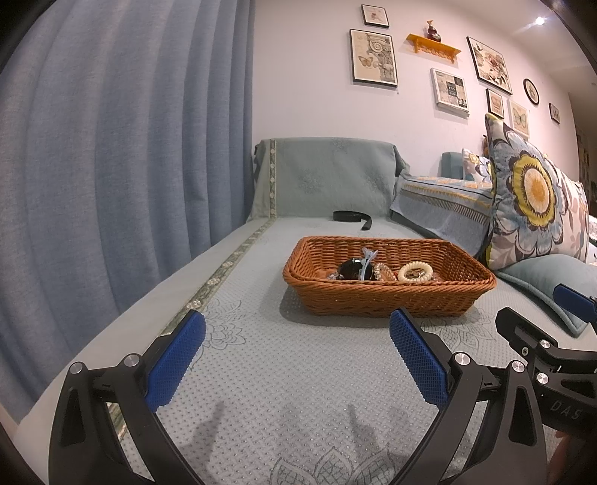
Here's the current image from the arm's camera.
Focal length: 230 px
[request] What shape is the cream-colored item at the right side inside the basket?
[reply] It is ring-shaped.
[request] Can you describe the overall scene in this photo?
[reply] A woven basket holding a few small accessories sits on a pale, patterned fabric cover, with gripper jaws with blue pads in the foreground. A long curtain hangs on the left, while cushions are piled on the right. Framed pictures and a little shelf decorate the light wall behind.
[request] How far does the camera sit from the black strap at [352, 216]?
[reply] 107.3 centimetres or so.
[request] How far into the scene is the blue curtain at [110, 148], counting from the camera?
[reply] Looks like 32.8 centimetres.
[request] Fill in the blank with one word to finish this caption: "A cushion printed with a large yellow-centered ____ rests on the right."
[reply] Flower
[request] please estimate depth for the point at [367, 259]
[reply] The camera is 30.3 centimetres from the point at [367, 259].
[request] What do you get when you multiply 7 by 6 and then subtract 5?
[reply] Thirty-seven
